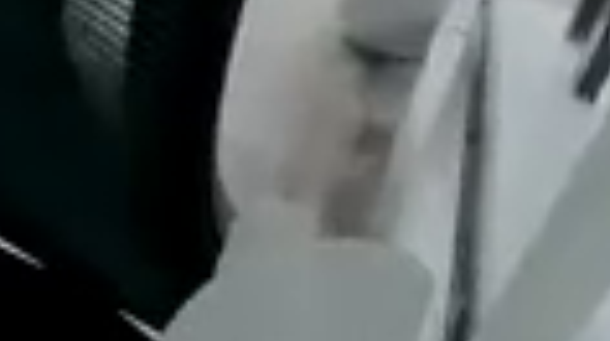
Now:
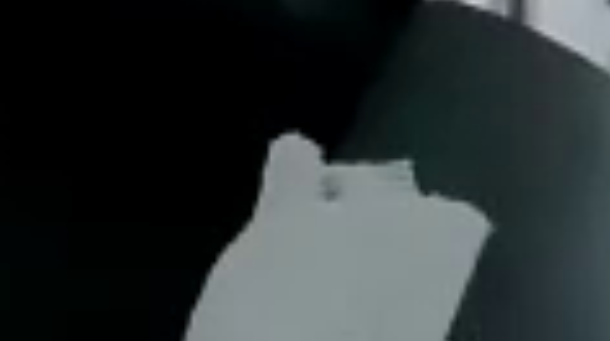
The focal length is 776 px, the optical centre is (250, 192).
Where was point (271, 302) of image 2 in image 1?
moved
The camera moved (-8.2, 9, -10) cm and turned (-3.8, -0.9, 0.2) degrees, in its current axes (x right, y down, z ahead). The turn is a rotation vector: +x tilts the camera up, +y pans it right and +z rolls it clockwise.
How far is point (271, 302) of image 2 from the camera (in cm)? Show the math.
Same point in image 1: it moved, so can't triangulate
Depth ≈ 12.4 cm
